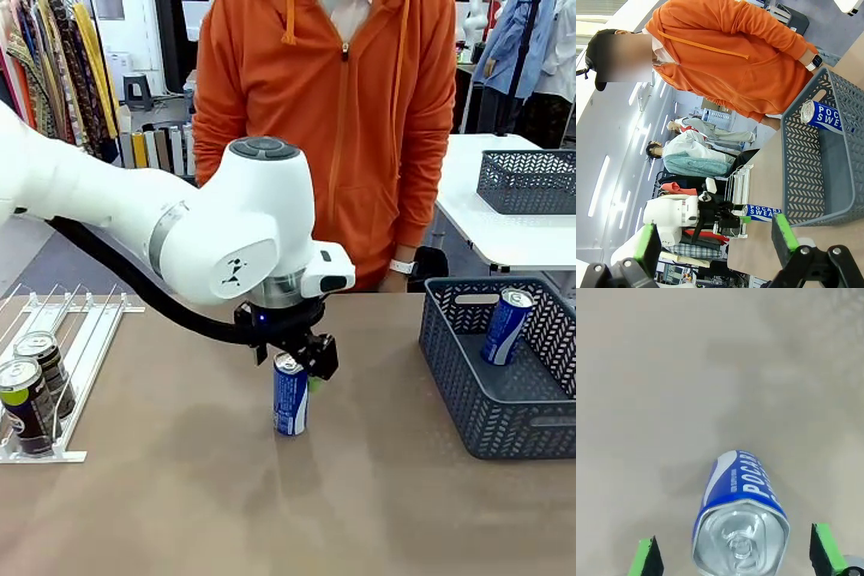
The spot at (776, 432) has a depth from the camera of 25 cm.
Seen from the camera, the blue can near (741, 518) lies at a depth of 13 cm.
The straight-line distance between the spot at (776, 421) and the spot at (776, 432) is 1 cm.
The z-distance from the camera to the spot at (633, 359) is 25 cm.
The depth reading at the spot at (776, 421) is 25 cm.
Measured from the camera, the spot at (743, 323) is 24 cm away.
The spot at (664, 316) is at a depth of 24 cm.
